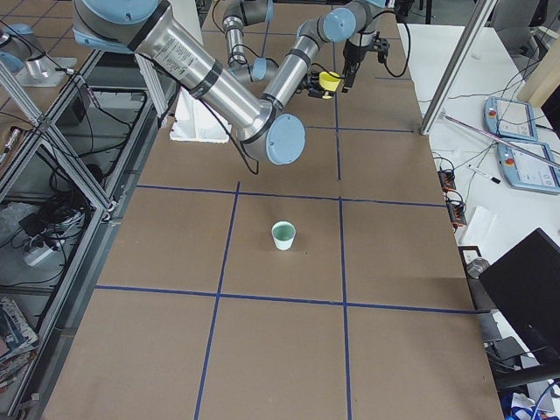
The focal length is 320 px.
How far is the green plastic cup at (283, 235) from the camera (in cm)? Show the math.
Actual span ≈ 10.2 cm
Edge pixels: (283, 220), (283, 250)
Apparent span = 250 - 220 = 30 px
Depth = focal length · actual span / apparent span = 320 · 10.2 / 30 = 108.8 cm
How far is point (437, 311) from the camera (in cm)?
99.1
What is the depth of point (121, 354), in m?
0.922
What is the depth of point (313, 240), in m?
1.135
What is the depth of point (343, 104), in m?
1.562
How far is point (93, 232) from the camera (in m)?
2.015
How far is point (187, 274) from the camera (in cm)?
106.1
